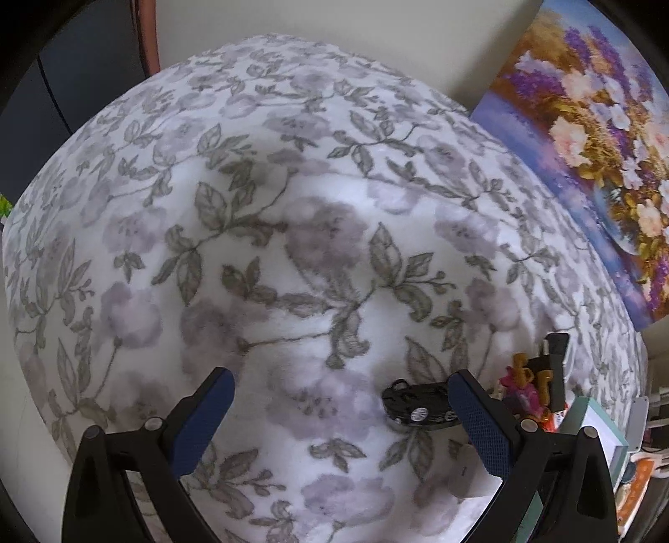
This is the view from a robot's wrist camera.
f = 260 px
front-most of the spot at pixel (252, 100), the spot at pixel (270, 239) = the spot at pixel (270, 239)
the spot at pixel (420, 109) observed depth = 28 centimeters
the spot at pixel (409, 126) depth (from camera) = 26 centimeters
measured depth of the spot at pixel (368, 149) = 23 centimeters
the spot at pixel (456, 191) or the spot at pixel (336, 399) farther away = the spot at pixel (456, 191)
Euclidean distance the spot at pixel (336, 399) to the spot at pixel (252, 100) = 33 centimeters
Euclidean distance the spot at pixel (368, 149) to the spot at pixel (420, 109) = 15 centimeters
